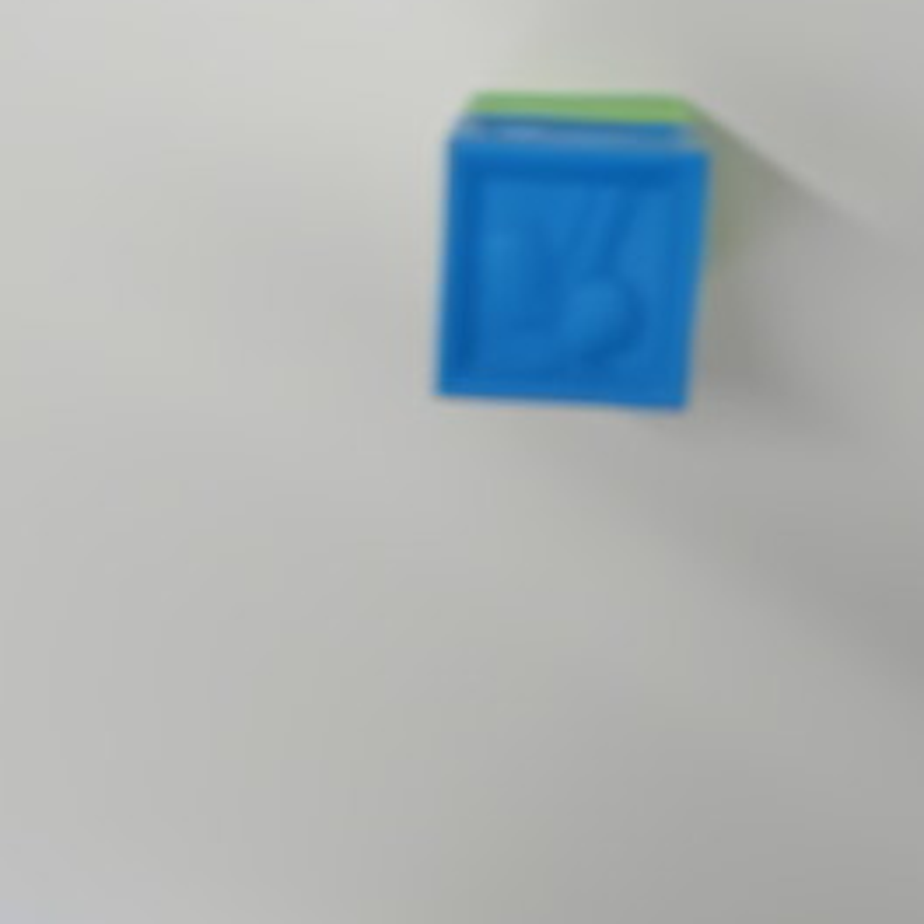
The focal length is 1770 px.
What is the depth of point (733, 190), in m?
0.459
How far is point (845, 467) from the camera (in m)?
0.480
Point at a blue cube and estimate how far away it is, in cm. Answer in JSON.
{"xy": [579, 190], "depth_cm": 35.7}
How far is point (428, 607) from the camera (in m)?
0.492
